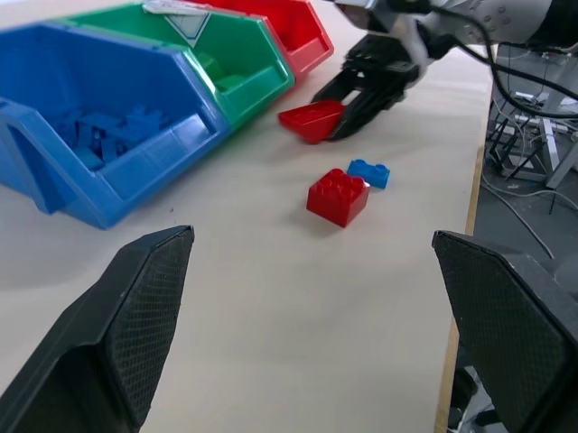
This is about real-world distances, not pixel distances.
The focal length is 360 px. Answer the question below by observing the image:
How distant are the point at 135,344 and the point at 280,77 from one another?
12.72 inches

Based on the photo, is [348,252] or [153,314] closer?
[153,314]

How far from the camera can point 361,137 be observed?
0.323 metres

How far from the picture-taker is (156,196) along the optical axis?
25.3 centimetres

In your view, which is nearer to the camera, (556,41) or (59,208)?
(59,208)

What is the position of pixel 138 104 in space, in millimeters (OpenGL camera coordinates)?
(-121, 92, -286)

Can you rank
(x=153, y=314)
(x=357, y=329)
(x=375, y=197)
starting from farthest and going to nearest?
1. (x=375, y=197)
2. (x=357, y=329)
3. (x=153, y=314)

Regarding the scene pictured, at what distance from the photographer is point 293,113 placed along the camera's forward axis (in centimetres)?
31.7

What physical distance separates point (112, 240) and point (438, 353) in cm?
19.5

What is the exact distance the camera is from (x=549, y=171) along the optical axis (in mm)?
1462

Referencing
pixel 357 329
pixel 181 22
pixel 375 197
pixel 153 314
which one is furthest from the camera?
pixel 181 22

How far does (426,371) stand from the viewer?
0.535ft

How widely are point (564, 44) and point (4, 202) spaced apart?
0.475 metres

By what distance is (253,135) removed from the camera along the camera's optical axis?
324mm

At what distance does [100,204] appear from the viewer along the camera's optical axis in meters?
0.193

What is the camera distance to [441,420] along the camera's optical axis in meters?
0.148

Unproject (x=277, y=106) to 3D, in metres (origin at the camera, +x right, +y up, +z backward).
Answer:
(-0.011, 0.115, -0.368)

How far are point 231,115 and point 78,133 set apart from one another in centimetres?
12.5

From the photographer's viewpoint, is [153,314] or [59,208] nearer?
[153,314]

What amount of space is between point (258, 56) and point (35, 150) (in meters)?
0.233

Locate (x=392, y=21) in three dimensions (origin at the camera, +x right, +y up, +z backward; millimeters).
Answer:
(88, 166, -296)

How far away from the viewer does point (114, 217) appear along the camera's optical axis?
0.648ft

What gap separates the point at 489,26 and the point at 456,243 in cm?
31.7
